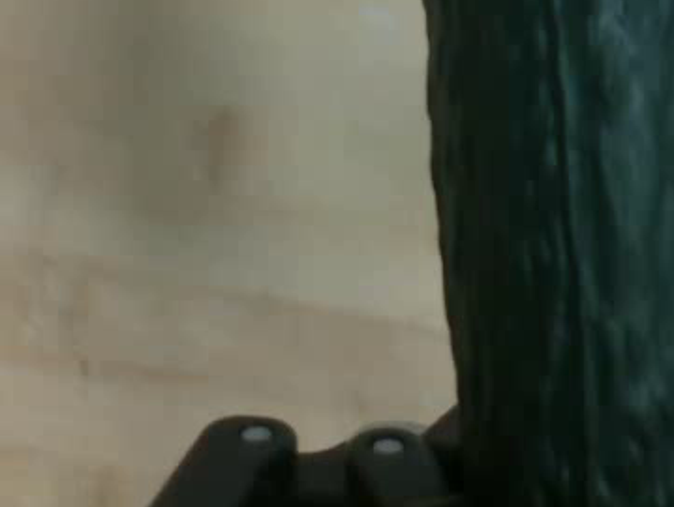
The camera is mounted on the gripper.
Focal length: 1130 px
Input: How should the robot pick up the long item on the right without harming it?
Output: Grip it gently around the middle, across its narrow side, so it stays balanced and doesn't bruise.
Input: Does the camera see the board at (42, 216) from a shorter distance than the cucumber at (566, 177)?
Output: no
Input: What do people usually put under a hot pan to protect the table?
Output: A trivet or heatproof mat
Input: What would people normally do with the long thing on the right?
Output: Probably slice and eat it
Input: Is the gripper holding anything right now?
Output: It's hard to tell, because the long dark object overlaps the gripper but no clear grip on it is visible.
